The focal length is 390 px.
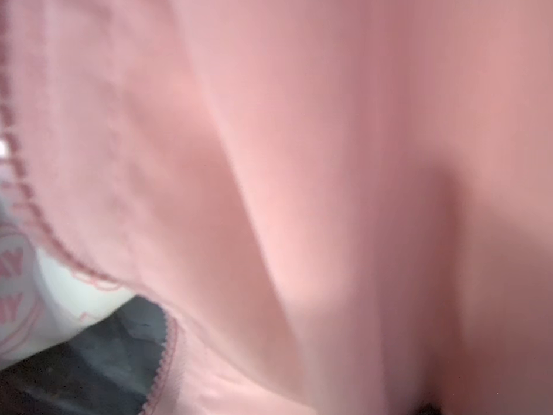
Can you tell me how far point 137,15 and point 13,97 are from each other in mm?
20

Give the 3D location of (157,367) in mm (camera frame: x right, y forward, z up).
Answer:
(-34, 136, -46)

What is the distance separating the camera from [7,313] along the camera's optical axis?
0.477ft

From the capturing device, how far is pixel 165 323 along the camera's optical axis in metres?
0.127

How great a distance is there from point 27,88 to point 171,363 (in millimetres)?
88

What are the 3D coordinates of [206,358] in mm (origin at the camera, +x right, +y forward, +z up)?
(-18, 121, -40)

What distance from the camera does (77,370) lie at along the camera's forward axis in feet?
0.514

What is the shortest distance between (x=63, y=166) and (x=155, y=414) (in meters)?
0.099

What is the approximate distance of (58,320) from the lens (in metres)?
0.142

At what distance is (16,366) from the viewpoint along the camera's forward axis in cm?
16.5

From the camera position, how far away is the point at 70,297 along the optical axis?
137mm

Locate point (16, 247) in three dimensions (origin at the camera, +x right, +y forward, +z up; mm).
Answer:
(-72, 142, -11)

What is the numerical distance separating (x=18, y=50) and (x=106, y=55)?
11 mm

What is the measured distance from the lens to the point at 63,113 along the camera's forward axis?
0.062 meters

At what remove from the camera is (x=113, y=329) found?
0.140m

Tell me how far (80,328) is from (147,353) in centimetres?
2.2

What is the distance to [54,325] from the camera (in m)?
0.143
